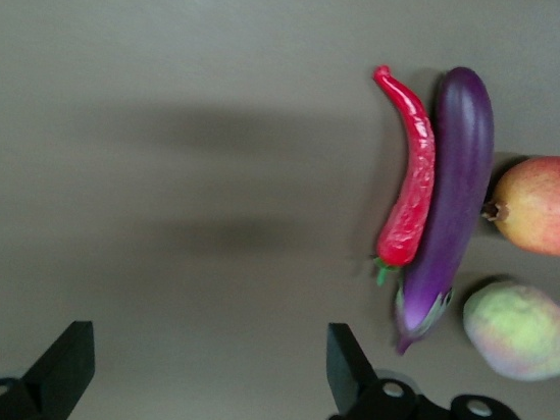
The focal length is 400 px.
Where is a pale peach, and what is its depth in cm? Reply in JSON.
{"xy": [517, 329], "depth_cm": 30.5}
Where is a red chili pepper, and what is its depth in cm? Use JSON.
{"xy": [409, 182], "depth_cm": 30.8}
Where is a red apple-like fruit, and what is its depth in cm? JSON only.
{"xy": [530, 206], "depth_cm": 28.8}
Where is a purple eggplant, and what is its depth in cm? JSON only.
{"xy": [448, 208], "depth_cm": 30.1}
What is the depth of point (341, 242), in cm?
33.9
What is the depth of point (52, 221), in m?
0.319
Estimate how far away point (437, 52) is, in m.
0.298
